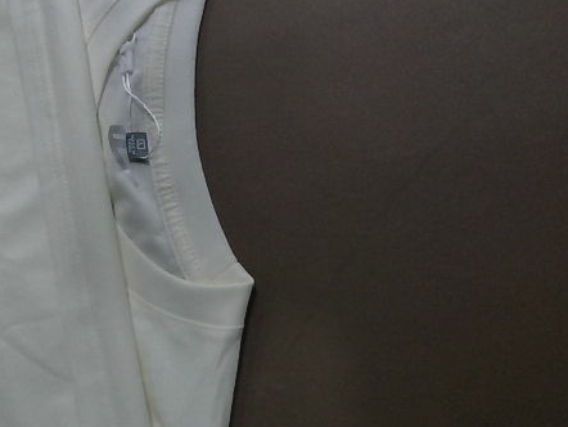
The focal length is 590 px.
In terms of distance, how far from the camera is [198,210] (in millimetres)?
307

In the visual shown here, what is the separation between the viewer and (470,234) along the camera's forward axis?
0.912 ft

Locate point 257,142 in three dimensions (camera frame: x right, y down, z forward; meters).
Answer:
(-0.014, -0.037, 0.303)

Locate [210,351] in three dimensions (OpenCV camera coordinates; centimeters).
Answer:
(-3.7, 6.9, 30.0)

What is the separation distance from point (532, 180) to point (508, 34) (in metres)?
0.069

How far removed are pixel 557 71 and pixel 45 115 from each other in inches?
10.33

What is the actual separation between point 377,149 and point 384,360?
99 millimetres

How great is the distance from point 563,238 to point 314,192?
113 mm

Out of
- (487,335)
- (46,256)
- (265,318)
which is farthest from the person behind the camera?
(46,256)

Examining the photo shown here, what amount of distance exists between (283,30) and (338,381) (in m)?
0.176

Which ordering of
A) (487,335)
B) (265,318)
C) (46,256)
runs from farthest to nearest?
(46,256) > (265,318) > (487,335)

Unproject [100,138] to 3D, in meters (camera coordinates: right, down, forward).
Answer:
(-0.101, -0.041, 0.320)

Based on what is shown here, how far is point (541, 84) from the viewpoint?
0.900 feet

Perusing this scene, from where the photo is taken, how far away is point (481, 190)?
0.278m

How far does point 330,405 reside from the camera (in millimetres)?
288

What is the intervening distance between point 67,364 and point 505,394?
219 millimetres

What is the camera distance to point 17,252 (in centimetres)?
32.8

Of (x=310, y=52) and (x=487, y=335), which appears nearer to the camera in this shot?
(x=487, y=335)

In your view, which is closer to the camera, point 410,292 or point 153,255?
point 410,292

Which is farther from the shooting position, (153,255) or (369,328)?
(153,255)

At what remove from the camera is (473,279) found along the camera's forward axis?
0.908 ft

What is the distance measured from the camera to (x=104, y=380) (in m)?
0.312

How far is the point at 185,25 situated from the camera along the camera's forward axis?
1.024ft
